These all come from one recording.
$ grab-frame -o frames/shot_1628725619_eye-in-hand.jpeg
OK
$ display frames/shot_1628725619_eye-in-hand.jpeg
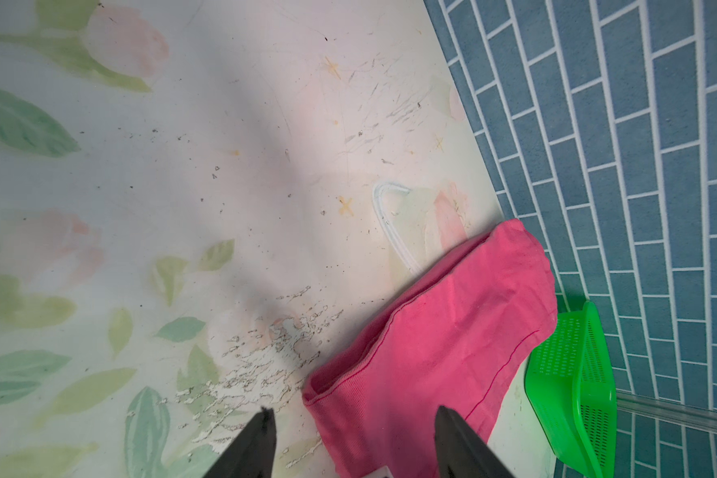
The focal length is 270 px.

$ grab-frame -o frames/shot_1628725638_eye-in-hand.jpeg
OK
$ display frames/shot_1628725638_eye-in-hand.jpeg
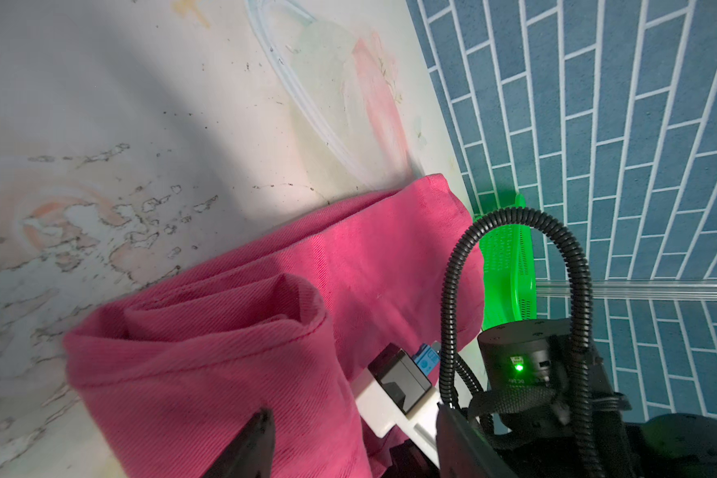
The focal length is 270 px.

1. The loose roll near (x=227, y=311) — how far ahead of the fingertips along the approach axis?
5.2 cm.
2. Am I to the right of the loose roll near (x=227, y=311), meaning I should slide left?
Yes.
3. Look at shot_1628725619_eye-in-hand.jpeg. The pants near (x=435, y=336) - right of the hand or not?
Yes.
